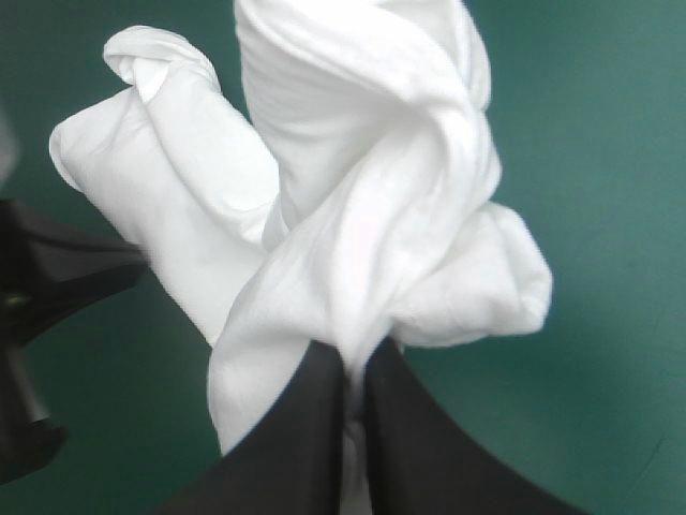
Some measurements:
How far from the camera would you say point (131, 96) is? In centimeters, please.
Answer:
Approximately 34.3 cm.
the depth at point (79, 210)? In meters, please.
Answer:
Approximately 0.373 m.
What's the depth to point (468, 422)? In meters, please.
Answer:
Approximately 0.264 m.
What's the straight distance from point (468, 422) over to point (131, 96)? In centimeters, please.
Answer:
Approximately 28.0 cm.
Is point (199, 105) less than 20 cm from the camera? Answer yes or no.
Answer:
No.
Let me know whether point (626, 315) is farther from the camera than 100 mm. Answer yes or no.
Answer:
Yes.
